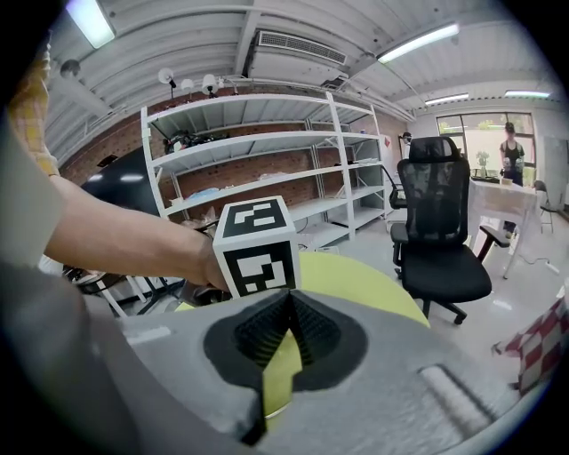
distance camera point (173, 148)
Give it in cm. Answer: Approximately 87 centimetres
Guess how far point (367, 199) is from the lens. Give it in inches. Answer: Approximately 96 inches
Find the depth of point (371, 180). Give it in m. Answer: Approximately 2.26 metres
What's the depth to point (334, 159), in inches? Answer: Approximately 88 inches
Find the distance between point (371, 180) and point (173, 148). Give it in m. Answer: Approximately 2.92 metres
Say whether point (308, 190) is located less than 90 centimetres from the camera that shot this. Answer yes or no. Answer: No
